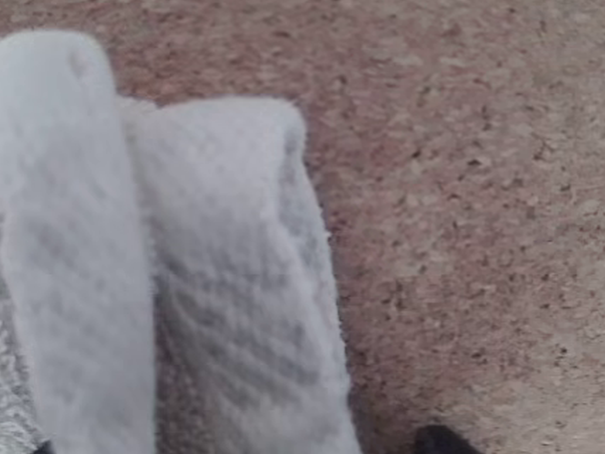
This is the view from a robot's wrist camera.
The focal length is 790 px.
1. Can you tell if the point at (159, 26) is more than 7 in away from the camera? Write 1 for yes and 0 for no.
0
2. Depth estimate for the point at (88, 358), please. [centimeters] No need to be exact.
Roughly 8 cm.
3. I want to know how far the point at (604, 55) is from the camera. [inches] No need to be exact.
Roughly 4 in.
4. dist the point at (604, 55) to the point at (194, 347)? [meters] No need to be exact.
Roughly 0.06 m.
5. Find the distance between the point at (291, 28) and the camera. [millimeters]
Roughly 92 mm.
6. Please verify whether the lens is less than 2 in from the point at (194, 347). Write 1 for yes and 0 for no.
0
